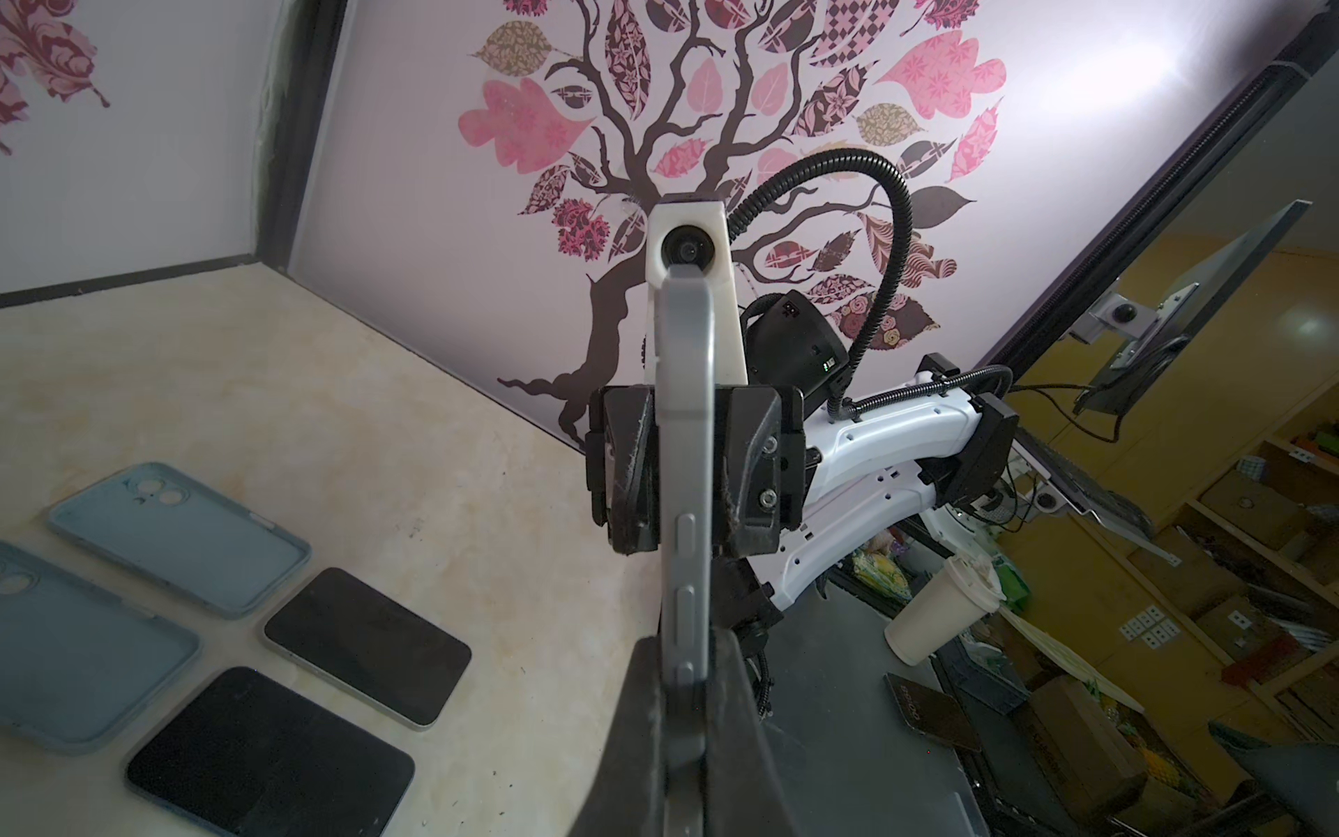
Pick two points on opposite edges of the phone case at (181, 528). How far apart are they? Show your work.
Actual size ≈ 8.3 cm
Endpoints: (156, 580), (204, 485)
Size in pixels = √((204 - 156)² + (580 - 485)²) = 106 px
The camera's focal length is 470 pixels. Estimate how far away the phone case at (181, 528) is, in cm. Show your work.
Depth = focal length × actual size / size in pixels = 470 × 8.3 / 106 = 36.8 cm
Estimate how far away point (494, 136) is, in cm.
66.8
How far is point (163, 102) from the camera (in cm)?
52.6
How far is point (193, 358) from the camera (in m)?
0.509
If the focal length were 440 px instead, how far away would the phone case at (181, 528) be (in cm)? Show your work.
Depth = focal length × actual size / size in pixels = 440 × 8.3 / 106 = 34.5 cm
